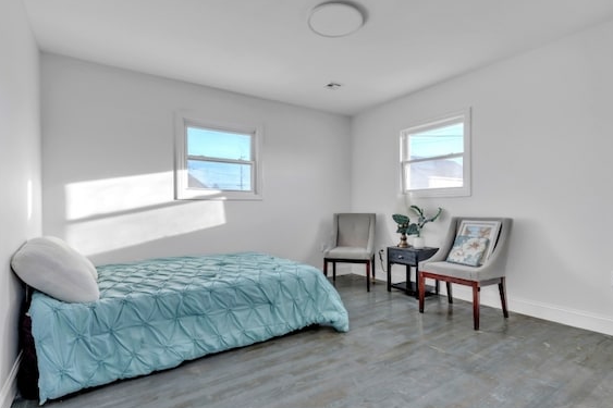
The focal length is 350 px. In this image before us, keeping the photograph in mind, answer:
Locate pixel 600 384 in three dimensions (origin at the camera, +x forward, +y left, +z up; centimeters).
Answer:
(183, -161, -99)

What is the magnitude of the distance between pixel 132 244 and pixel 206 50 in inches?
78.6

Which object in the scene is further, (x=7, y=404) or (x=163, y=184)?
(x=163, y=184)

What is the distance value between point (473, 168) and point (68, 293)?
3.49 m

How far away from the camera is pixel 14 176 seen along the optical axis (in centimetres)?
208

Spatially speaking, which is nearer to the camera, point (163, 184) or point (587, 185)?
point (587, 185)

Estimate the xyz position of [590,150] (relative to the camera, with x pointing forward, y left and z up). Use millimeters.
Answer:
(2652, -2233, 419)

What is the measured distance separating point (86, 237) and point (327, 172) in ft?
9.61

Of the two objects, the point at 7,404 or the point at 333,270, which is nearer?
the point at 7,404

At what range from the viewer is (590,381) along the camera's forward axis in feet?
6.12

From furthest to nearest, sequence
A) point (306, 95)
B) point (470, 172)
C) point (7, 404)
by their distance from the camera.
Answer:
1. point (306, 95)
2. point (470, 172)
3. point (7, 404)

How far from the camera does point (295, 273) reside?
2.76 meters

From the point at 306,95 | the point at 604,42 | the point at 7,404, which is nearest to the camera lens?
the point at 7,404

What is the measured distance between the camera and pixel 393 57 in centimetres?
319

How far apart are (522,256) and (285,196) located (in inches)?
108

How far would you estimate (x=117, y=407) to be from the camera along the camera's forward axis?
177cm

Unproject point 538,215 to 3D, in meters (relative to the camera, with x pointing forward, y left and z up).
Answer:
(2.98, -2.04, -0.11)

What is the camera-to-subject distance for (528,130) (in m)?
3.06

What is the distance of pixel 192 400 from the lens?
1809mm

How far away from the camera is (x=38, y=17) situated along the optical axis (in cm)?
268

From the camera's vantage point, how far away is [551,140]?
290 centimetres

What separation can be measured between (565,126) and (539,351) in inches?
71.5

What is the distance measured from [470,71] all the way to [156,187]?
3.43m
